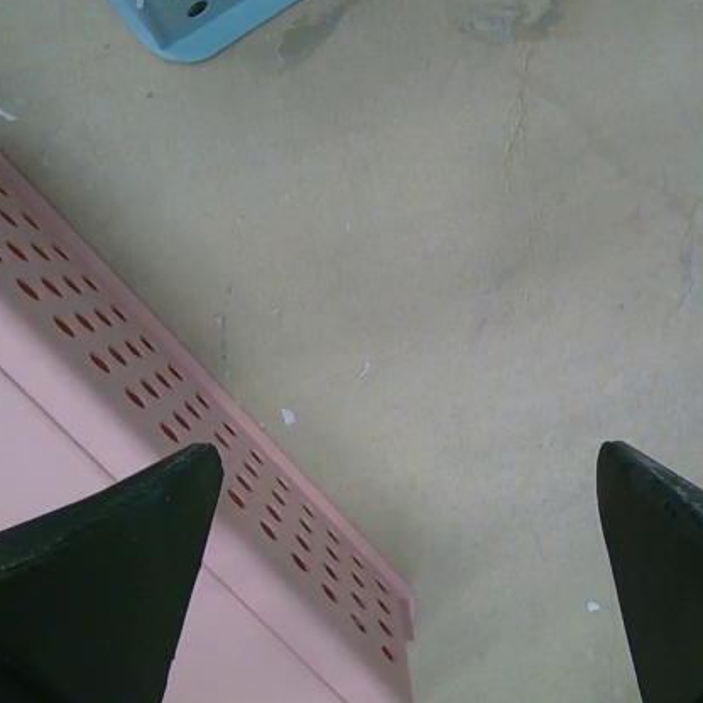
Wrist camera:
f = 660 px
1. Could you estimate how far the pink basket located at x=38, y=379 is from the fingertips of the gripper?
Approximately 106 millimeters.
